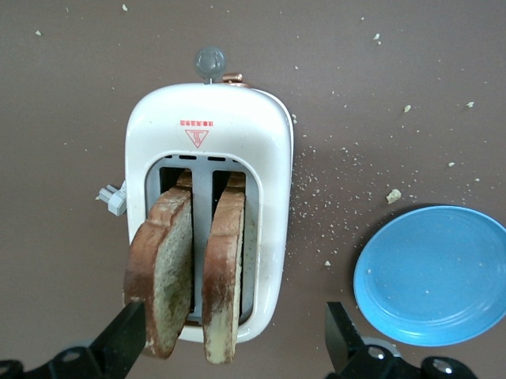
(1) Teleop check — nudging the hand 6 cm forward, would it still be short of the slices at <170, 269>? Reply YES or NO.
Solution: NO
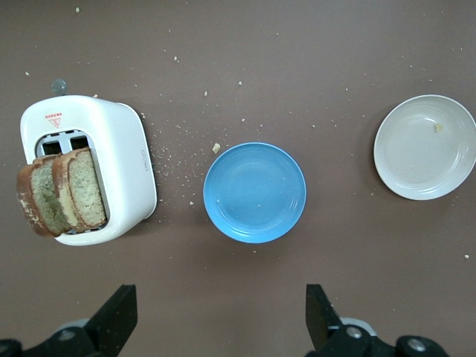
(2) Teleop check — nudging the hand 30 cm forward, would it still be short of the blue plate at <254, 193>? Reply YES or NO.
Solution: YES
